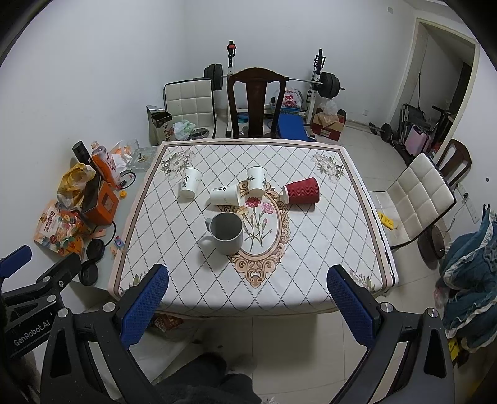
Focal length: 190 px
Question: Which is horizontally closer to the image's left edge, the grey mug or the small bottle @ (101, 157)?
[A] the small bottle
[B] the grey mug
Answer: [A]

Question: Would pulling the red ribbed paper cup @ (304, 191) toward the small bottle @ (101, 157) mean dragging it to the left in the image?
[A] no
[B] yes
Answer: [B]

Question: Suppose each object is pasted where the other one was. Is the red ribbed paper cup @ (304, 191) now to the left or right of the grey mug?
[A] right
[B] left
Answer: [B]

